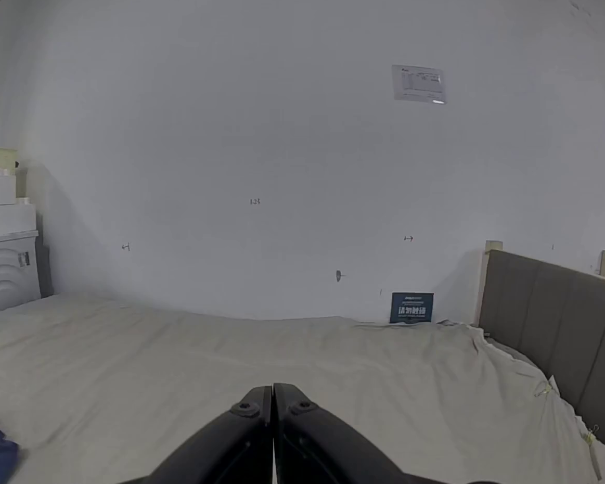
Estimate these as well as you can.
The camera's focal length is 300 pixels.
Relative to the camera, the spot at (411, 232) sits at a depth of 1115 mm.
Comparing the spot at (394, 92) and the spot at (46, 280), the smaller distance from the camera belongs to the spot at (394, 92).
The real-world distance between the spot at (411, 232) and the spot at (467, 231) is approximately 245 mm.
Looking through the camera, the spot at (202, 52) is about 1121 mm away.
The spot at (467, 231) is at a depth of 1089 mm.
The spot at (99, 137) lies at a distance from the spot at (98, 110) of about 161 mm.
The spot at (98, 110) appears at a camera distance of 1191 mm.
